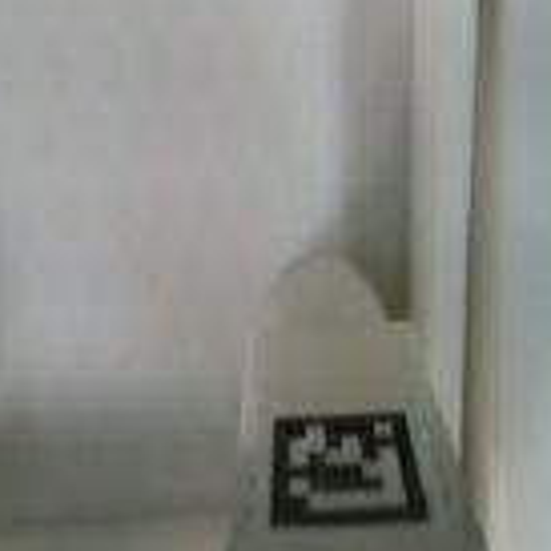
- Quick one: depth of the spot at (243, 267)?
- 14.4 cm
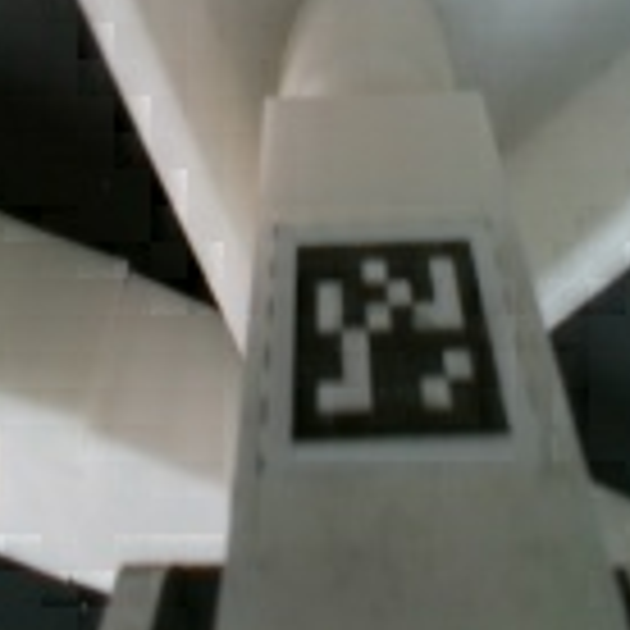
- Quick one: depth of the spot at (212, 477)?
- 13.5 cm
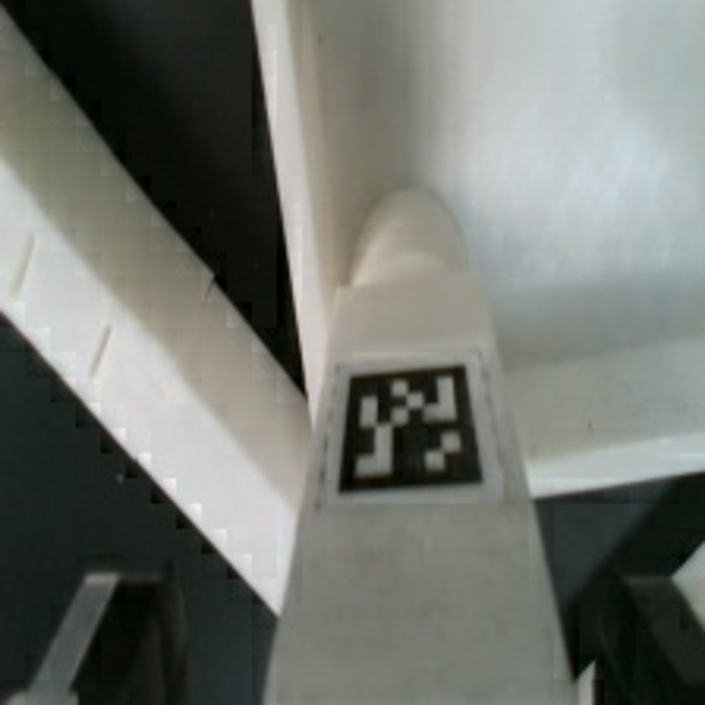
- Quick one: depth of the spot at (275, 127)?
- 10.1 cm
